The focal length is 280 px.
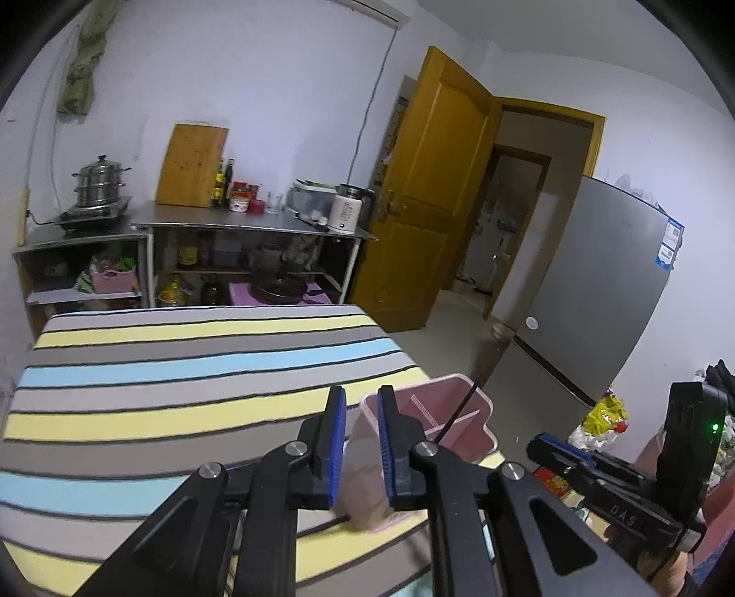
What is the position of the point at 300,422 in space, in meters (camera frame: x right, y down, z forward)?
(-0.087, 0.141, 0.364)

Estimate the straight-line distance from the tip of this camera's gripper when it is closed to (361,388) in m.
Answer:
0.344

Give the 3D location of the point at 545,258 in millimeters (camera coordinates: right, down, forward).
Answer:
(1838, -624, 2383)

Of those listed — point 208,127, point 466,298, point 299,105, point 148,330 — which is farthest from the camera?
point 466,298

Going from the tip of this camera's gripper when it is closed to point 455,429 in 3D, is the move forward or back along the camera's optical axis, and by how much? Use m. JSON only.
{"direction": "forward", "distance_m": 0.157}

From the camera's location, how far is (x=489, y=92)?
1328 millimetres

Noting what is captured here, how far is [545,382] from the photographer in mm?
980

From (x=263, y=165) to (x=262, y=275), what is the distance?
63.1cm

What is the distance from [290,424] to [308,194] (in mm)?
1310

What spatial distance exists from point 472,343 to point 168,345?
2.374 metres

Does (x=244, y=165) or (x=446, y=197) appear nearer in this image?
(x=244, y=165)

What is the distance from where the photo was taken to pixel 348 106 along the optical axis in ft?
4.423

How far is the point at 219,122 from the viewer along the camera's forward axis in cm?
106.1

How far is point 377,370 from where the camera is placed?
1.713ft

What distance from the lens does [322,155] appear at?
4.825 feet

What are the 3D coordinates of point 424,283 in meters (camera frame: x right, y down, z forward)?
(0.443, -0.274, 2.030)

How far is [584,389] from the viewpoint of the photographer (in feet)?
2.728

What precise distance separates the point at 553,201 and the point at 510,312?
130.6cm

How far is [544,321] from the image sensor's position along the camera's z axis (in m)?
0.993

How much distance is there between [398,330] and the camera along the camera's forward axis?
2.170 metres

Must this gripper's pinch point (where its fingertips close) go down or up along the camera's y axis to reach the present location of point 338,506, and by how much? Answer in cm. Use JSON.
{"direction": "down", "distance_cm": 17.7}

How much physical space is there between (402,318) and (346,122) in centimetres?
143.2

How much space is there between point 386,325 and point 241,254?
110.9cm

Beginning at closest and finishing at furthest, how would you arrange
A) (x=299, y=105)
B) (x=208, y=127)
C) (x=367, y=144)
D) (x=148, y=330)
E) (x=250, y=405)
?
(x=250, y=405), (x=148, y=330), (x=208, y=127), (x=299, y=105), (x=367, y=144)

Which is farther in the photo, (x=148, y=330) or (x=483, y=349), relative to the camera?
(x=483, y=349)

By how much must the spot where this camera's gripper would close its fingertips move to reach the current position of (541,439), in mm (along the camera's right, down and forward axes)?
(133, 54, 37)

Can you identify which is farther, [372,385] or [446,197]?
[446,197]
